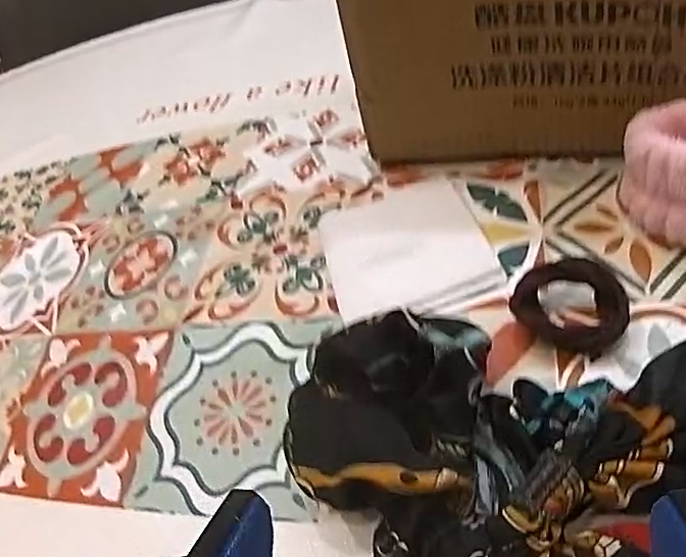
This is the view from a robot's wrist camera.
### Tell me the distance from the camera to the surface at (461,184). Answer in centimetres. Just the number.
33.0

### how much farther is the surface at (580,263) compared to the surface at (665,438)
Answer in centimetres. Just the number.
6.4

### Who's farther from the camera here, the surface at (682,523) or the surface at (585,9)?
surface at (585,9)

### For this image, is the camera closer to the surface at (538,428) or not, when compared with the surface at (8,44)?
yep

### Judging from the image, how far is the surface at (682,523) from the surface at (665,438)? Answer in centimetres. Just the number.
10.4

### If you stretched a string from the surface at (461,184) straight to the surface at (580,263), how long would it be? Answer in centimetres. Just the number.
10.2

